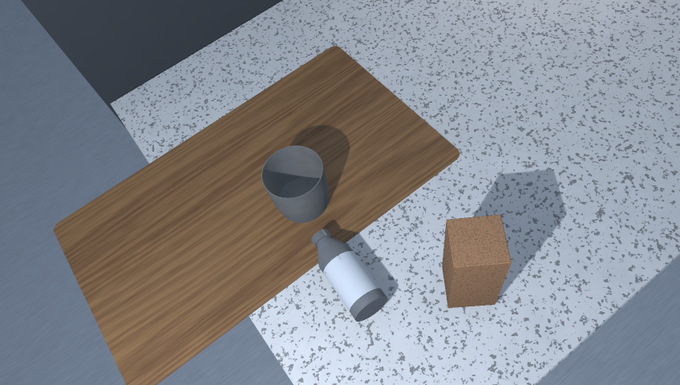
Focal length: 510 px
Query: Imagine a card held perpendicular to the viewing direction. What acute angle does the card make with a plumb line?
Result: 59 degrees
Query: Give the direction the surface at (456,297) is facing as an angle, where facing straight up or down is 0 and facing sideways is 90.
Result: 90 degrees
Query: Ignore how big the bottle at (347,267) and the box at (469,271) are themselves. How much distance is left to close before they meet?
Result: 86mm
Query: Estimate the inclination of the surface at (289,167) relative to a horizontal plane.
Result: 86 degrees
